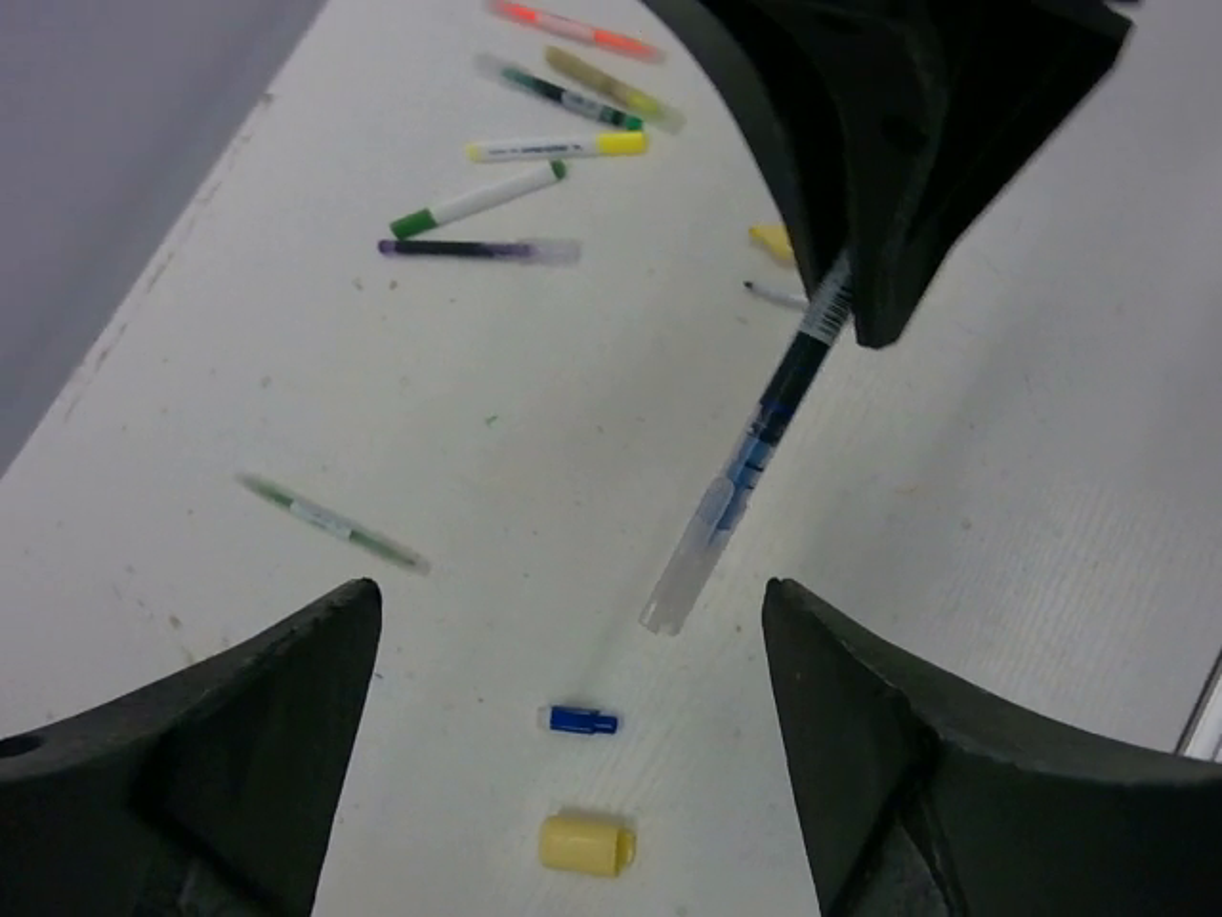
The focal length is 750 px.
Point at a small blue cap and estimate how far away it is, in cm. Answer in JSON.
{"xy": [579, 721], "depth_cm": 37.4}
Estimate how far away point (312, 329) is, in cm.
49.9
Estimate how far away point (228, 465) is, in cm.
48.6
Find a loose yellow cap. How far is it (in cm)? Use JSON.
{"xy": [585, 843], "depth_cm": 35.3}
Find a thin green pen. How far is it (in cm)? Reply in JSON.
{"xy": [335, 522], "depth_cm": 45.4}
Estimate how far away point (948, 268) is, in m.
0.40
